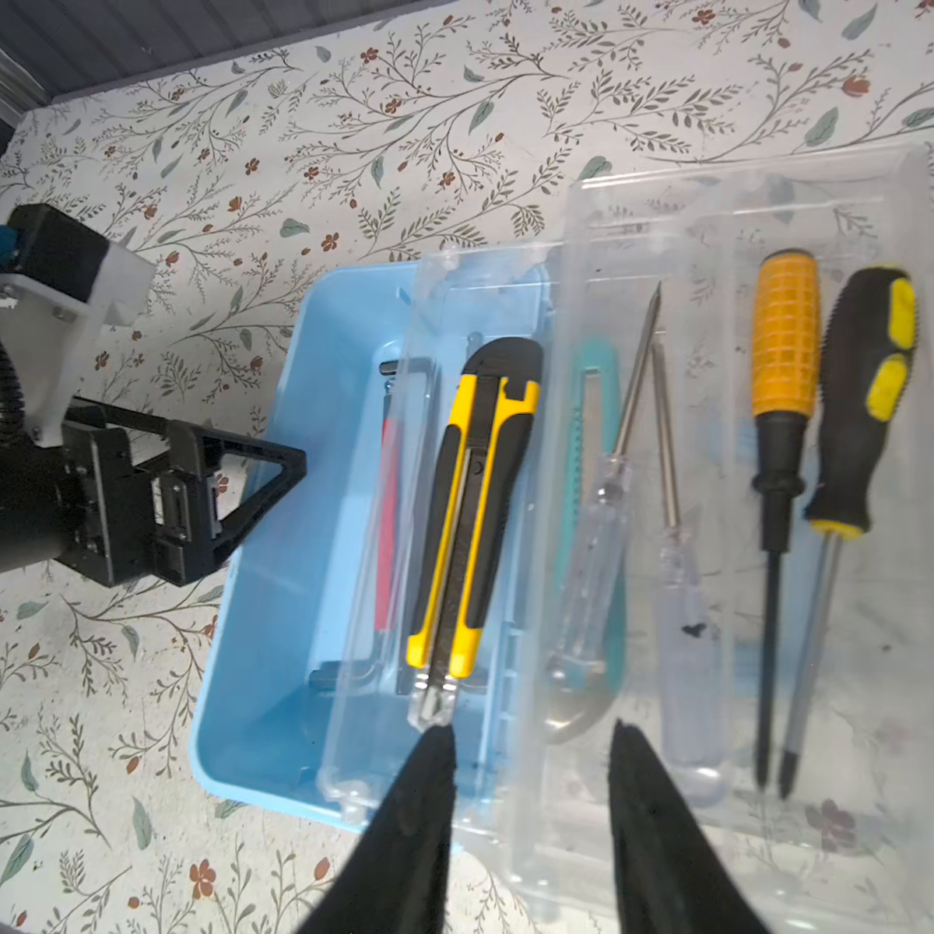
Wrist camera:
1. How far must the end effector move forward until its tips are level with the yellow-and-black utility knife at pixel <475, 500> in m? Number only.
0.133
2. Would you say the yellow-and-black utility knife at pixel <475, 500> is left or right of the gripper?
left
